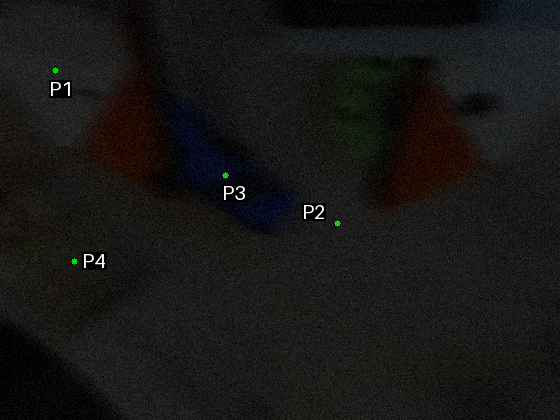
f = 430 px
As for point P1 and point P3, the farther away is point P3.
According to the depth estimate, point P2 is 35.2 cm from the camera.
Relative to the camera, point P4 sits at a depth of 42.4 cm.
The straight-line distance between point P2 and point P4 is 26.4 cm.
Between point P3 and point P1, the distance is 17.2 cm.
